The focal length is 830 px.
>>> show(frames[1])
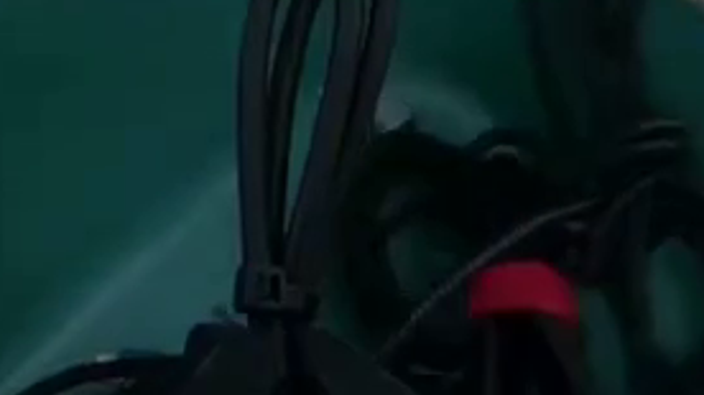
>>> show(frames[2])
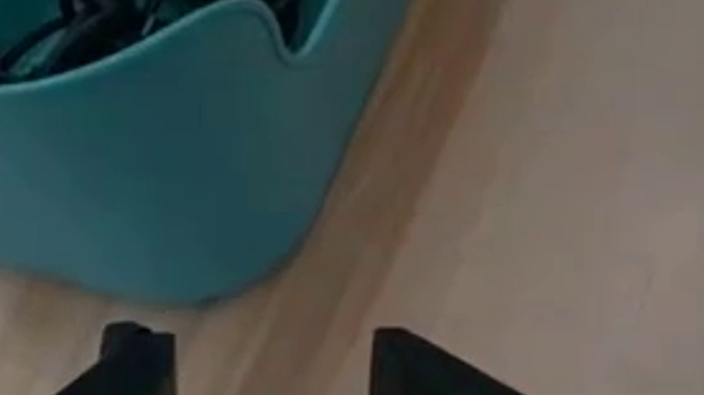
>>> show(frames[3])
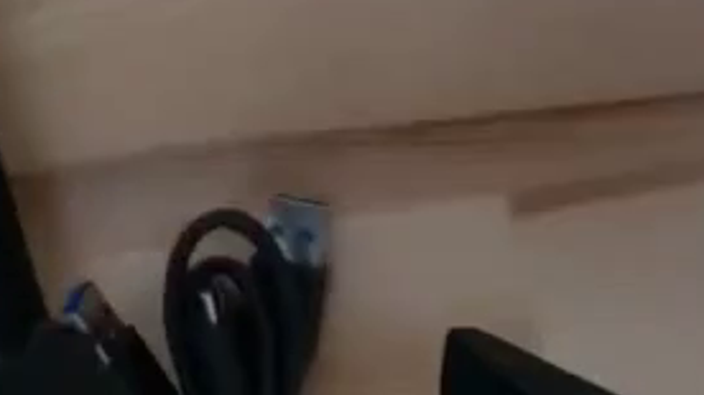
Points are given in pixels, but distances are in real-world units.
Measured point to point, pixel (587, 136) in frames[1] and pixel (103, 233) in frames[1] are 14 centimetres apart.
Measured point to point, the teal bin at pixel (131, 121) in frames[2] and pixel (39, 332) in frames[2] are 12 centimetres apart.
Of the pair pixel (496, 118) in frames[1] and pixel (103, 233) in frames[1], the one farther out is pixel (496, 118) in frames[1].
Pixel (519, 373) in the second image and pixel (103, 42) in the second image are 18 centimetres apart.
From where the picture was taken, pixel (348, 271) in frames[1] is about 23 centimetres away.
